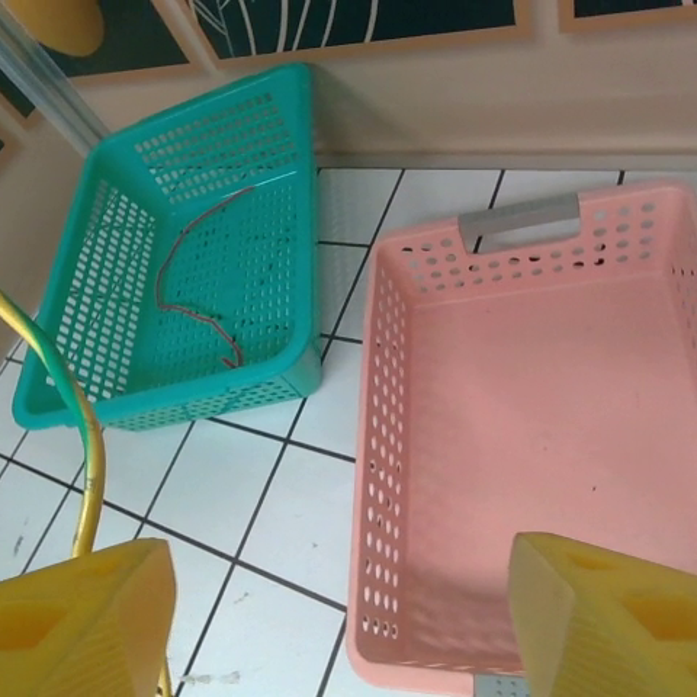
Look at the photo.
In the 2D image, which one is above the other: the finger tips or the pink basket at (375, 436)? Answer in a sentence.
The pink basket at (375, 436) appears above the finger tips in the 2D image.

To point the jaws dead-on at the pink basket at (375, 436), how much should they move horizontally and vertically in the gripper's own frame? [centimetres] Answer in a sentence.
You'd move 2.7cm right and 13.7cm down.

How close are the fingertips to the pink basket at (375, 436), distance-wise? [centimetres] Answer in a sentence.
The pink basket at (375, 436) is 27.4cm away.

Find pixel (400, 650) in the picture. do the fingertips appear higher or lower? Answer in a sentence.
The fingertips are higher in the picture.

